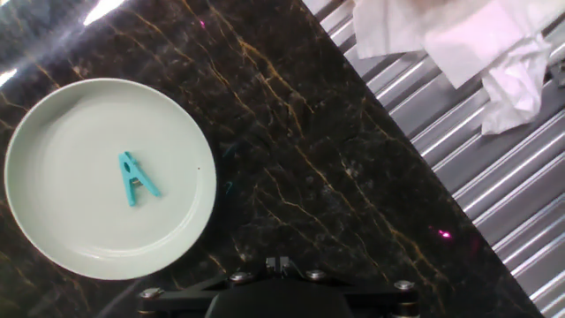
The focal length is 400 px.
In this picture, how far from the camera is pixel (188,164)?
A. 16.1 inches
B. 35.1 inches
A.
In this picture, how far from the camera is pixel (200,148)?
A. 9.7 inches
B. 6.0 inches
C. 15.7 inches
C.
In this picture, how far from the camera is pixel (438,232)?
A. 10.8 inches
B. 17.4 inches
B.
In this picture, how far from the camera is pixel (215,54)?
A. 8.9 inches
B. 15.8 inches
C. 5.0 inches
B.
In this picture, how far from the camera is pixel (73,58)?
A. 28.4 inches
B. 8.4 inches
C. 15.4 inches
C.
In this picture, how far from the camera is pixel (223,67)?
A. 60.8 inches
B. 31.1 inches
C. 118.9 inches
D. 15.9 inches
D.
